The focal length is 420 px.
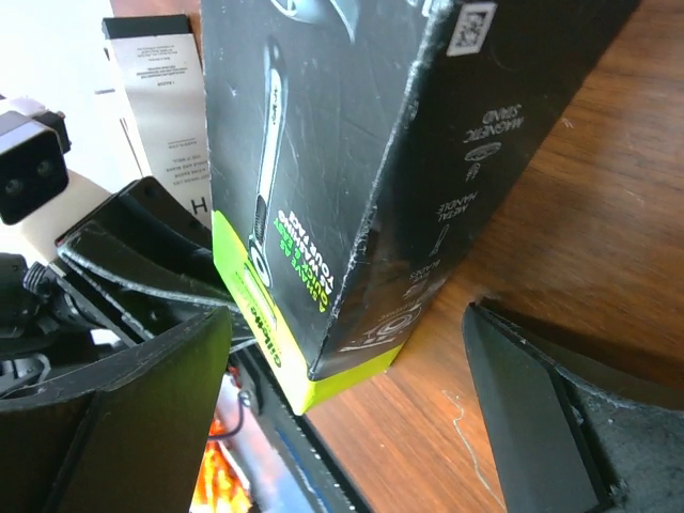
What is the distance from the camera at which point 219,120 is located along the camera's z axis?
0.488ft

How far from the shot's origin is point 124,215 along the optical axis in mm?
242

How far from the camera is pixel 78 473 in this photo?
0.067 m

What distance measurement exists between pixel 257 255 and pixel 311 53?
9.1cm

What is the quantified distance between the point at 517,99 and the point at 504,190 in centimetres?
3.6

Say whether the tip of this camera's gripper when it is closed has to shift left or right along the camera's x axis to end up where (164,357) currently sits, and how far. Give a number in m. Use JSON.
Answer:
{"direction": "left", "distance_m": 0.042}

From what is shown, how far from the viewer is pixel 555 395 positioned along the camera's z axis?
0.084 meters

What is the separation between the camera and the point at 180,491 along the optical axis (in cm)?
10.6

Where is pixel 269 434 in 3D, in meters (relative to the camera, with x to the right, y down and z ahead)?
(-0.097, 0.206, 0.504)

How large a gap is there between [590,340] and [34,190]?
257 mm

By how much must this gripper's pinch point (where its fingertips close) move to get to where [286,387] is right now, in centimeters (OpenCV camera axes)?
(-2.7, 3.7, 3.8)

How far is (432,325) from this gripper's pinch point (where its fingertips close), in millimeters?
44

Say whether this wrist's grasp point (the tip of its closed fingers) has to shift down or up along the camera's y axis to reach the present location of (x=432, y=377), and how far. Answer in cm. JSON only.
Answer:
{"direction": "down", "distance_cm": 3.3}

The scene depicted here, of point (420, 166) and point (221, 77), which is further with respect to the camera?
point (221, 77)

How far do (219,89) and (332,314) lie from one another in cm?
8.5

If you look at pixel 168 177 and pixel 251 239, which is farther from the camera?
pixel 168 177

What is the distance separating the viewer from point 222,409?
781 millimetres

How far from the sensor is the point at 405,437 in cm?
22.8

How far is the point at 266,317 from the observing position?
0.597 ft

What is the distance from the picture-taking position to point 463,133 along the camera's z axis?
0.081 metres

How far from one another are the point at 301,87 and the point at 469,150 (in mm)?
40

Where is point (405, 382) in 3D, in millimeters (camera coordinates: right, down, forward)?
(27, 59, 208)

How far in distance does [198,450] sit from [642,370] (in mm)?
121

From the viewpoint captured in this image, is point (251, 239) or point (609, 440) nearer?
point (609, 440)

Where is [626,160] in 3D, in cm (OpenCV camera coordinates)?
(6.2, -2.3, 9.3)

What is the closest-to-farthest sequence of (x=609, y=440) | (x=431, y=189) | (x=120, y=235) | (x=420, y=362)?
(x=609, y=440) < (x=431, y=189) < (x=420, y=362) < (x=120, y=235)

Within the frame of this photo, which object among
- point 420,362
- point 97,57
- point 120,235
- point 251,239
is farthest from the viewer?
point 97,57
